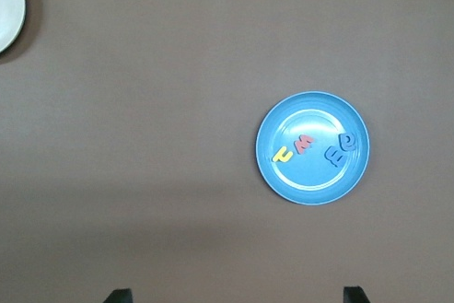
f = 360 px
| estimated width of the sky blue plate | 19.6 centimeters |
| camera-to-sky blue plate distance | 63.4 centimeters |
